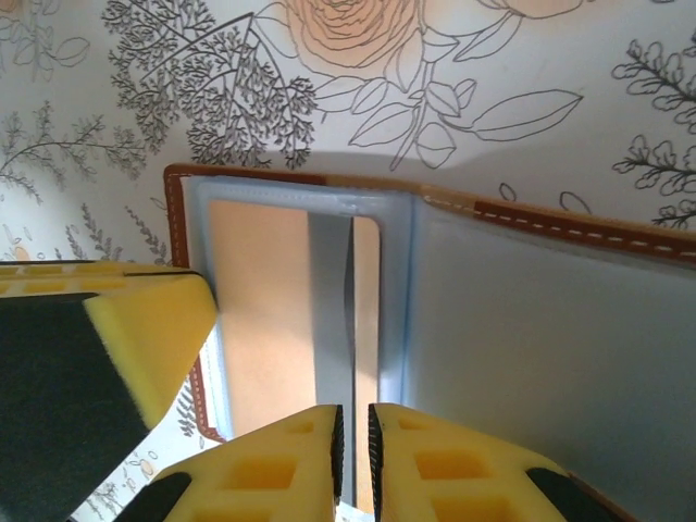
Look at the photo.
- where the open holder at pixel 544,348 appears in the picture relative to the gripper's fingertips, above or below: Above
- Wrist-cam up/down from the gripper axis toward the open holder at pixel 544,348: Up
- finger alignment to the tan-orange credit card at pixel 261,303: Left by 2.6 cm; up by 1.1 cm
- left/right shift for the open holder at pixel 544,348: Right by 4.0 cm
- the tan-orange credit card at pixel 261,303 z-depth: 11.8 cm
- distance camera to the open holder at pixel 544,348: 9.0 cm
